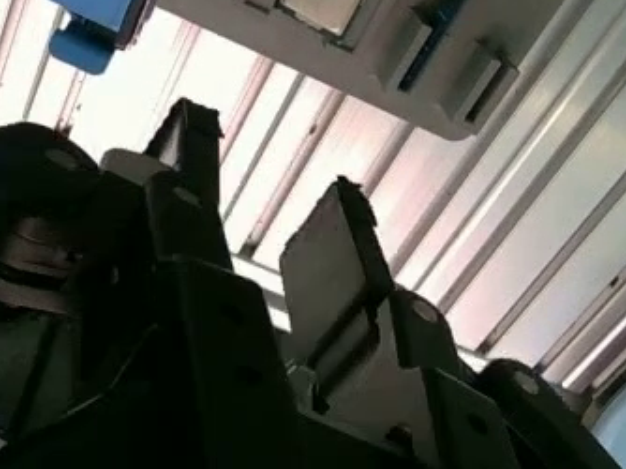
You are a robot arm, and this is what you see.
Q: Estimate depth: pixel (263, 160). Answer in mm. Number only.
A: 395
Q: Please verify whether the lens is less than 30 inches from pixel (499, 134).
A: Yep
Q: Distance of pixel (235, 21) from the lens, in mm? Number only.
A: 345
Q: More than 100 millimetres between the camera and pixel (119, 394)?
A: Nope
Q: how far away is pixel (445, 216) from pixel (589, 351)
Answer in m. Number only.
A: 0.137
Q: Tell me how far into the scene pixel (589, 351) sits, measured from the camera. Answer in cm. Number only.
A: 47.7
